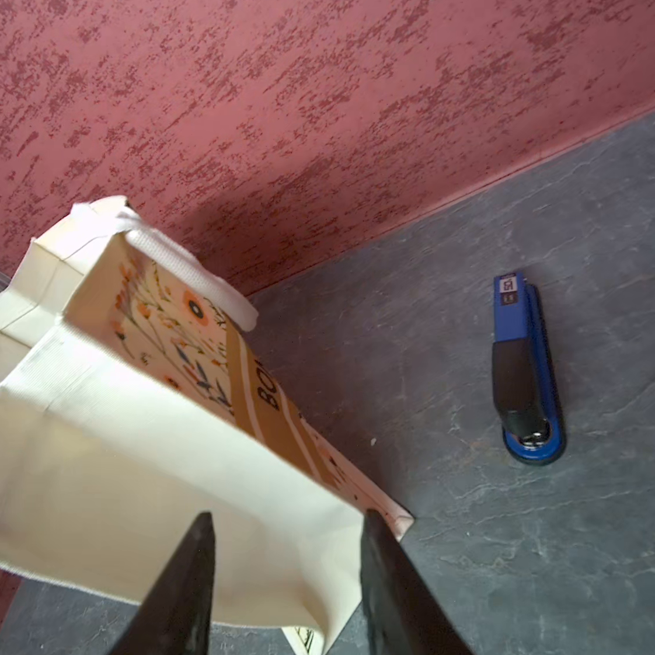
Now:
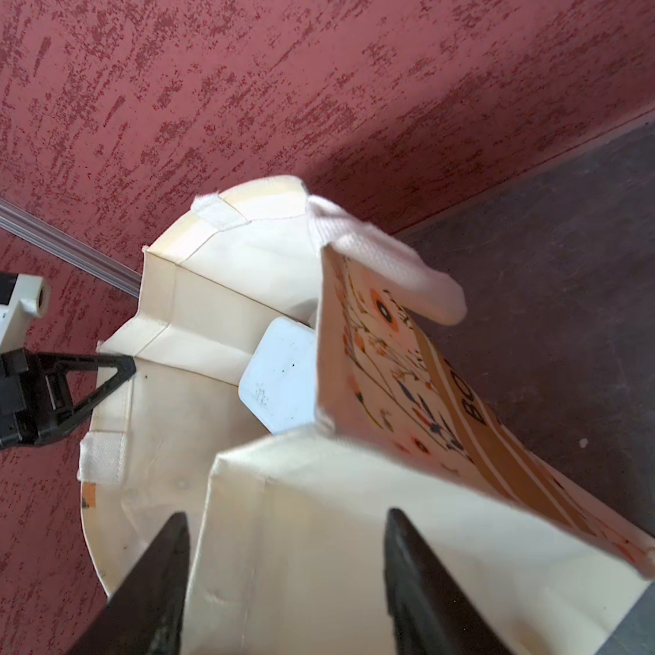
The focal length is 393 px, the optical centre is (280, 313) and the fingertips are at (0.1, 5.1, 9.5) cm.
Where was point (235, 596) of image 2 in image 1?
out of view
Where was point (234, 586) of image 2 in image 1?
out of view
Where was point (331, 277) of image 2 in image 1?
[120, 257]
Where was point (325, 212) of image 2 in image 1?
[123, 215]
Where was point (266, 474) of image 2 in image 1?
[44, 406]
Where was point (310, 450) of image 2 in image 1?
[69, 365]
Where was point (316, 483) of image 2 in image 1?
[93, 419]
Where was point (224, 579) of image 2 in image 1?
out of view
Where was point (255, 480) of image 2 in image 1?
[34, 410]
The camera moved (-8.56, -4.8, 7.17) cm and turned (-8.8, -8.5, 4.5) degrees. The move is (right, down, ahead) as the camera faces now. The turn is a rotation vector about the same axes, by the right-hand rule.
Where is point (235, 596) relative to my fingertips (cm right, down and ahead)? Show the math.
In image 1: out of view, so can't triangulate
Depth by eye ~ 15.7 cm
Right of the camera ~ -1.8 cm
Down from the camera ~ 10.5 cm
From the fingertips = (right, down, depth) - fingertips = (-1.8, 10.5, 15.7) - (0.1, 5.1, 9.5) = (-1.9, 5.4, 6.2) cm
Between the fingers? no
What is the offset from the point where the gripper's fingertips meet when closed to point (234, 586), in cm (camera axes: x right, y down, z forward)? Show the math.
In image 1: out of view, so can't triangulate
Depth by eye ~ 15.7 cm
Right of the camera ~ -1.9 cm
Down from the camera ~ 10.2 cm
From the fingertips = (right, down, depth) - fingertips = (-1.9, 10.2, 15.7) - (0.1, 5.1, 9.5) = (-2.0, 5.1, 6.2) cm
Between the fingers? no
